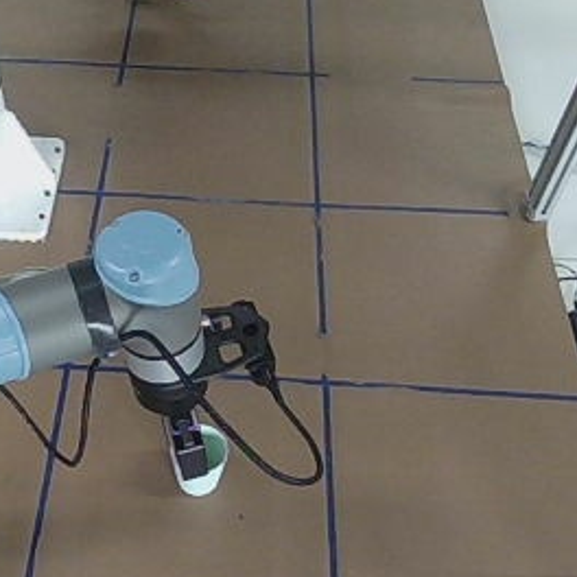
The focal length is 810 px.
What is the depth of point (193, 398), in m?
0.76
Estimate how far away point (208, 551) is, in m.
1.08
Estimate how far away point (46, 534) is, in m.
1.09
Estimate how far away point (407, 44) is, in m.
1.78
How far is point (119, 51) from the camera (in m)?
1.75
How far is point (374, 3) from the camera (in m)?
1.87
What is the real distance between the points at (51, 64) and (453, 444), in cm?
115.8
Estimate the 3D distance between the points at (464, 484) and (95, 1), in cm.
139.6
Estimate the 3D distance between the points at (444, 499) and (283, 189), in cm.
67.1
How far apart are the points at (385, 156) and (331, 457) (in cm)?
70.4
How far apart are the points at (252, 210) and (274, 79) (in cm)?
41.0
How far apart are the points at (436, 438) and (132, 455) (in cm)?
44.4
